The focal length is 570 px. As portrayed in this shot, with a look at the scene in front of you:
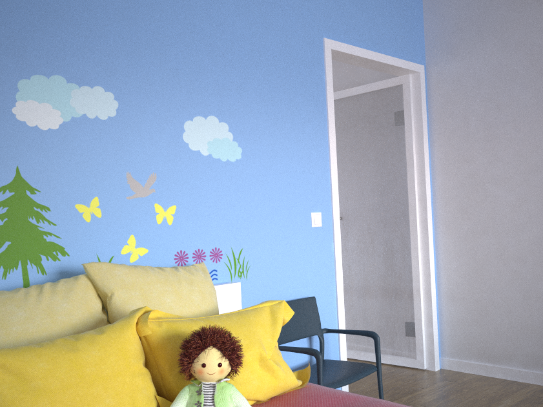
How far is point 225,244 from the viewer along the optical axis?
2.75 m

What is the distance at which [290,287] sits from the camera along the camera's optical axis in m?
3.02

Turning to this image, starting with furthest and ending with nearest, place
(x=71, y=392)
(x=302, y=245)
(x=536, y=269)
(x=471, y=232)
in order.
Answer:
(x=471, y=232) → (x=536, y=269) → (x=302, y=245) → (x=71, y=392)

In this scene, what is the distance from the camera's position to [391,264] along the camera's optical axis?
4115 millimetres

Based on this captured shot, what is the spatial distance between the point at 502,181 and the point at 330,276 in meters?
1.32

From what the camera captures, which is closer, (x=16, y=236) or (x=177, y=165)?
(x=16, y=236)

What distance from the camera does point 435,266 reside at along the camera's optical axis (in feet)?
13.0

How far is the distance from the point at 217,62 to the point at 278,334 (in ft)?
4.59

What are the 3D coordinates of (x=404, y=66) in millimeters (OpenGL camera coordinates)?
(892, 914, -3840)

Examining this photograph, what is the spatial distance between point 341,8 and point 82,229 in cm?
208

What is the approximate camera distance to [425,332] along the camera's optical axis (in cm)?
395

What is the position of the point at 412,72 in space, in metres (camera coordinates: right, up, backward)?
(0.97, 0.90, -3.95)

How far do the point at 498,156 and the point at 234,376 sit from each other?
2.62 m

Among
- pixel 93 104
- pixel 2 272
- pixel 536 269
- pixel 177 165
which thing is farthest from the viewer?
pixel 536 269

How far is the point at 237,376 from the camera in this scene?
1827 millimetres

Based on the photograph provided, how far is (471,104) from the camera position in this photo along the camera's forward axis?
3.78m

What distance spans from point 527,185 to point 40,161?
2786mm

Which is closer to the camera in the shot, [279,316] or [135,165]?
[279,316]

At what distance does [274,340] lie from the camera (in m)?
2.01

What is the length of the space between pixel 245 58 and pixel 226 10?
24cm

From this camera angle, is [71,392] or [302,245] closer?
[71,392]

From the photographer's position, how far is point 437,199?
3.97 meters

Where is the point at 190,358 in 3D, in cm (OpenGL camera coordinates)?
(-24, -46, -168)
